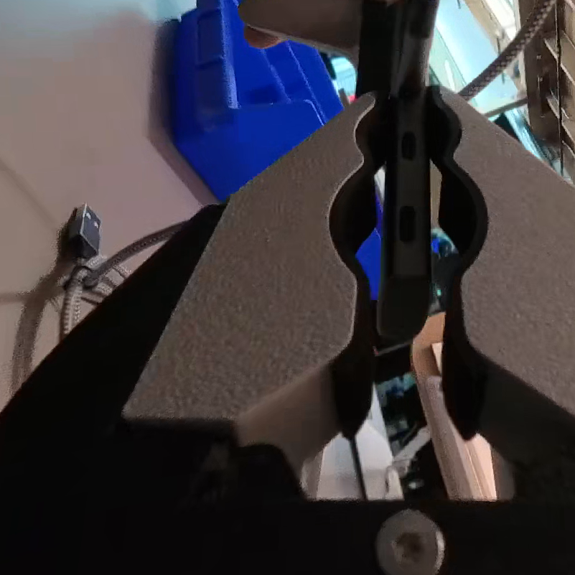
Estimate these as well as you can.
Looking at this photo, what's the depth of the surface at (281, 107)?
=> 38.7 centimeters
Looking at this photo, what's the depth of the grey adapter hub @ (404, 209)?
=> 11.2 centimeters
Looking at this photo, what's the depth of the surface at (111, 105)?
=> 35.4 centimeters
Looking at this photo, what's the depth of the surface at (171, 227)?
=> 38.0 centimeters
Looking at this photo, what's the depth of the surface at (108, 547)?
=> 6.1 centimeters
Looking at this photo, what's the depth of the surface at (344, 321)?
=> 7.8 centimeters
